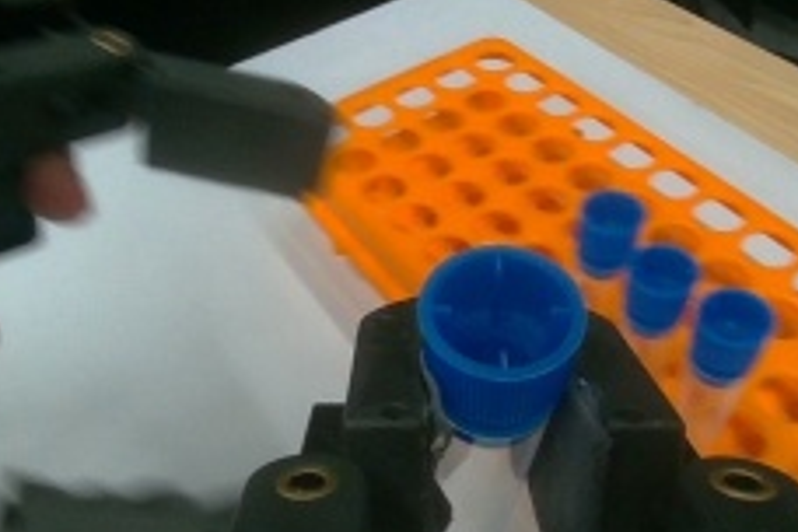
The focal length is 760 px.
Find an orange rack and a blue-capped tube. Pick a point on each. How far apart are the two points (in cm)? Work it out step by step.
Orange rack: pixel (474, 152), depth ≈ 32.2 cm
Blue-capped tube: pixel (733, 320), depth ≈ 16.2 cm
Offset across the image ≈ 8.3 cm
Depth offset = 32.2 - 16.2 = 16.0 cm
Straight-line distance = √(offset across the image² + depth offset²) = √(8.3² + 16.0²) = 18.0 cm
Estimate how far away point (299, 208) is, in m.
0.37
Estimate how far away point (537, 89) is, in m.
0.35
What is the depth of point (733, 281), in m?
0.26
